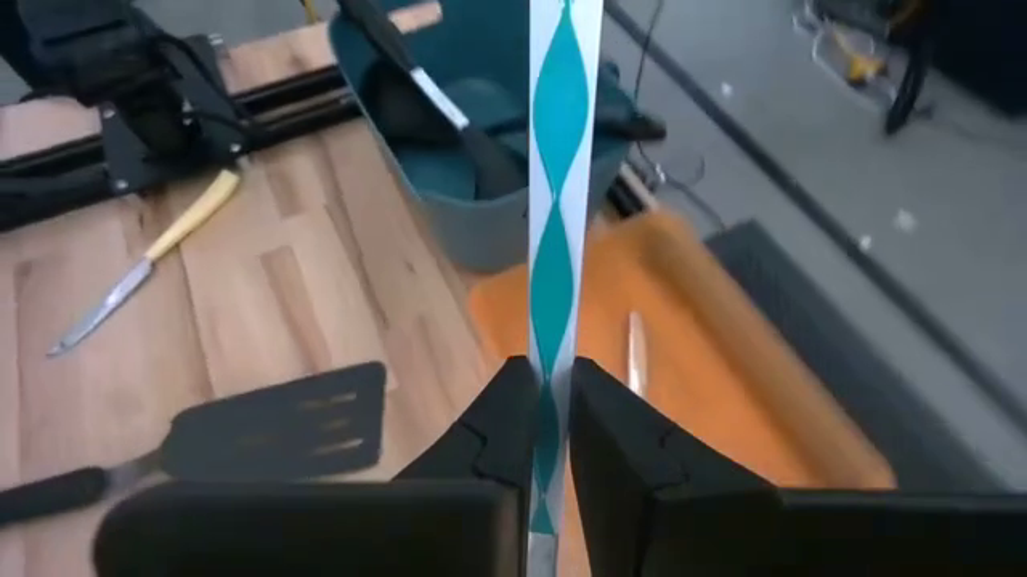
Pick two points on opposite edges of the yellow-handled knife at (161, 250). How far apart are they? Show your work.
Physical size ≈ 21.2 cm
Opposite edges: (61, 354), (237, 173)
Size in pixels = sqrt((237 - 61)^2 + (354 - 173)^2) = 252 px
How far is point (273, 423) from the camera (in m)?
0.383
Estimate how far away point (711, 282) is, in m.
0.415
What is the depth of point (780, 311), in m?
0.638
